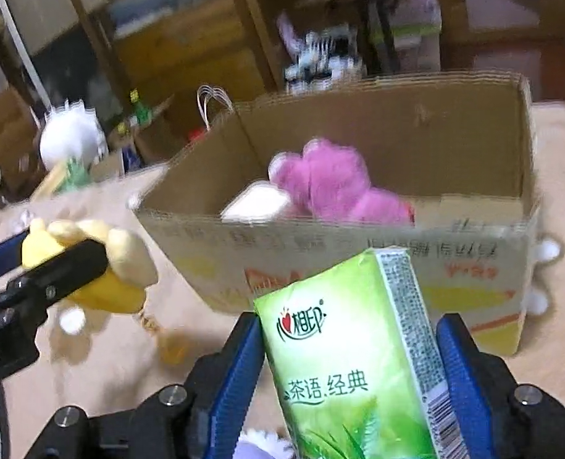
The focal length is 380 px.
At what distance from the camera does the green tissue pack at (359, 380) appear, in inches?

around 3.7 inches

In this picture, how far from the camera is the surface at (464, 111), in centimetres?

around 23.6 centimetres

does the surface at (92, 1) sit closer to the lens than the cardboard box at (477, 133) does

nope

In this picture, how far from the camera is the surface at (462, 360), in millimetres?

around 82 millimetres

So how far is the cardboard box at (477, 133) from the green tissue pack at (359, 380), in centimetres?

around 22.1 centimetres

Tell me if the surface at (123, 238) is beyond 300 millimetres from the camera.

nope

